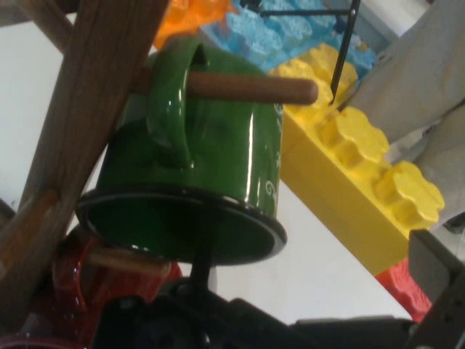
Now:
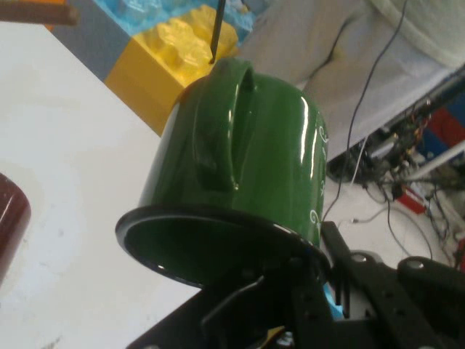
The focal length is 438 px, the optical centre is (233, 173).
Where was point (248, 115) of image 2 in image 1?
moved
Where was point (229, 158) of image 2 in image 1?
moved
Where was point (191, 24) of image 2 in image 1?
[311, 64]
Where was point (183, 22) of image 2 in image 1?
[303, 62]
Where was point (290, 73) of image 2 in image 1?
[418, 113]
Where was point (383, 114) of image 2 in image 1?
out of view
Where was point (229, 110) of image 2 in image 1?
moved
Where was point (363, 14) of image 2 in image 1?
out of view
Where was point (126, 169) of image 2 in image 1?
hidden
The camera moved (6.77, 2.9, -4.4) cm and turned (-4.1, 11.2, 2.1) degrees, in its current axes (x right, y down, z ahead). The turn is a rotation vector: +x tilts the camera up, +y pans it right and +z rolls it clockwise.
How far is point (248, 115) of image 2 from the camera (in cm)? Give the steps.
In image 1: it moved, so can't triangulate
Depth by eye ≈ 15.5 cm
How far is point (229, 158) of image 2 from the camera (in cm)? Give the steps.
In image 1: it moved, so can't triangulate
Depth by eye ≈ 13.8 cm
